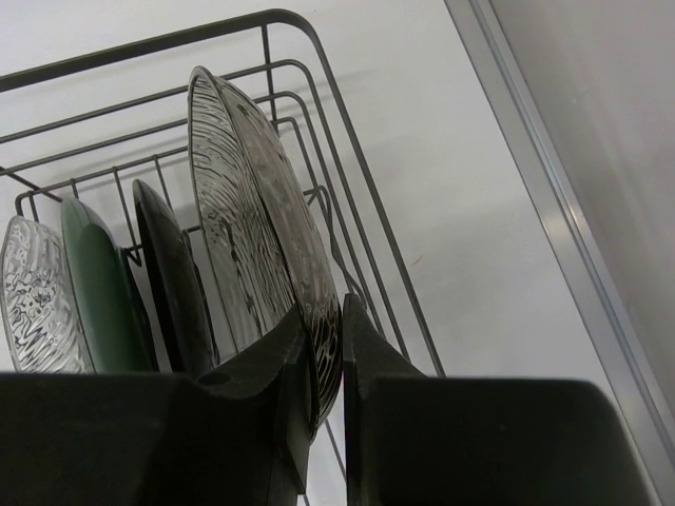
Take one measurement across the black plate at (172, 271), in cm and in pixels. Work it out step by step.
Physical span ≈ 2.1 cm
Edge pixels: (150, 282), (196, 271)
Apparent span = √((196 - 150)² + (282 - 271)²) = 47 px
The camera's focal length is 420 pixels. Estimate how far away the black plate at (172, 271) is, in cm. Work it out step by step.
Depth = focal length × physical span / apparent span = 420 × 2.1 / 47 = 18.8 cm
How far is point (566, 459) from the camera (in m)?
0.030
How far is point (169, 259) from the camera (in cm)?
18.3
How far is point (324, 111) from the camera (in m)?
0.340
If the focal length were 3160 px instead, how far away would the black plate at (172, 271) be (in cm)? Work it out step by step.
Depth = focal length × physical span / apparent span = 3160 × 2.1 / 47 = 141.2 cm
